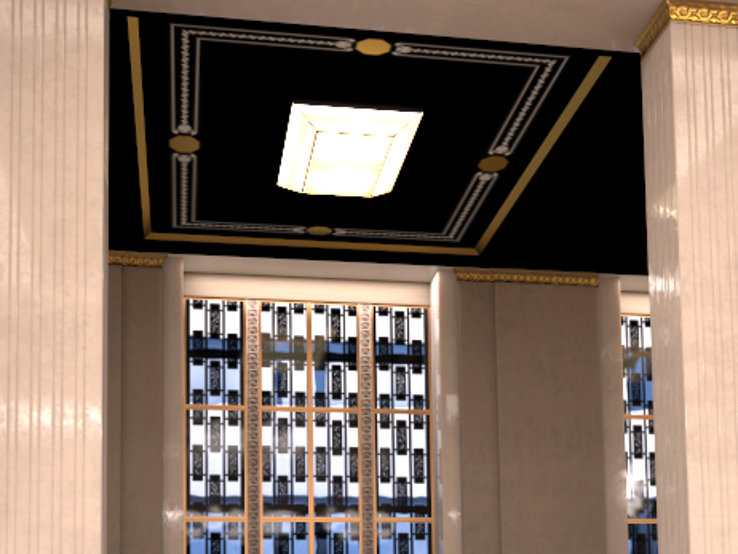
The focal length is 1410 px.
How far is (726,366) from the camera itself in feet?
33.4

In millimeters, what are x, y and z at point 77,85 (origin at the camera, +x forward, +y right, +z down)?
(10118, -1933, -1236)

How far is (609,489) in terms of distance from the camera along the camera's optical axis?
16784 mm

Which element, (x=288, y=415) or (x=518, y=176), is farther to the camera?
(x=288, y=415)

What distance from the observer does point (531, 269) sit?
17.3 metres

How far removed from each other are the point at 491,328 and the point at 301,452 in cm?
274

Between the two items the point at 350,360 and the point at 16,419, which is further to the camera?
the point at 350,360

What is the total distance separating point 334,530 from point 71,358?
7771 millimetres

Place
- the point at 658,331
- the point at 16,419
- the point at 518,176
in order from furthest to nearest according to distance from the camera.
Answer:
the point at 518,176
the point at 658,331
the point at 16,419

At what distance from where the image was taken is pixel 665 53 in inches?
432

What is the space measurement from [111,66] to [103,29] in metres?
1.93

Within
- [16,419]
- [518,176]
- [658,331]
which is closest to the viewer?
[16,419]

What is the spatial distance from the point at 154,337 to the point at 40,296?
692cm

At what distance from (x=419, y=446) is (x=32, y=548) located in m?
8.53

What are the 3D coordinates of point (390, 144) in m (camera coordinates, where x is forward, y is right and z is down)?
(13.52, 0.22, -1.19)

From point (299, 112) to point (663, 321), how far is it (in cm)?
416

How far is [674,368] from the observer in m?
10.3

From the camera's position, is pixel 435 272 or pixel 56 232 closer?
pixel 56 232

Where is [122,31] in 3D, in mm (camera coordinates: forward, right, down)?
(11655, -1870, -1832)

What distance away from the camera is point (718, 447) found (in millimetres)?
9985

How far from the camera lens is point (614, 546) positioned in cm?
1658

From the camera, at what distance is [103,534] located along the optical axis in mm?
9419

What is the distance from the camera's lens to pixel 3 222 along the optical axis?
9.76 meters
